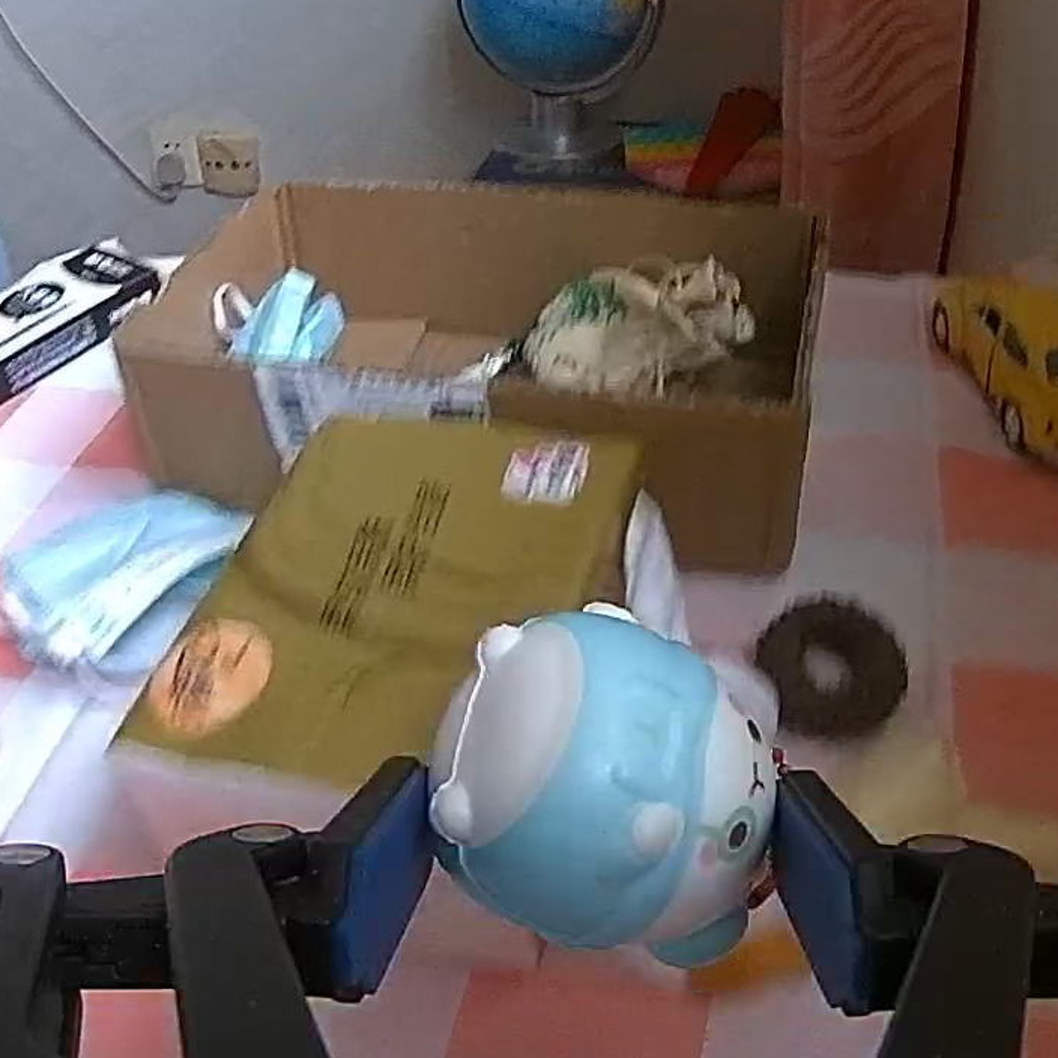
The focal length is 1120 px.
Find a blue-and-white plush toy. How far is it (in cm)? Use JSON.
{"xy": [606, 785], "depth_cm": 12.4}
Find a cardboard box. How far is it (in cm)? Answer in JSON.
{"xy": [438, 275], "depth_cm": 44.6}
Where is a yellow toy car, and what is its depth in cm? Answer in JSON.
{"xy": [1031, 350], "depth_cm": 38.9}
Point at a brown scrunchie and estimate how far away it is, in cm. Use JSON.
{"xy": [839, 628], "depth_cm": 30.6}
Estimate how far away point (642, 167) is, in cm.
109.6
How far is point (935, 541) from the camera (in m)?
0.36
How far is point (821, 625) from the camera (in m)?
0.31
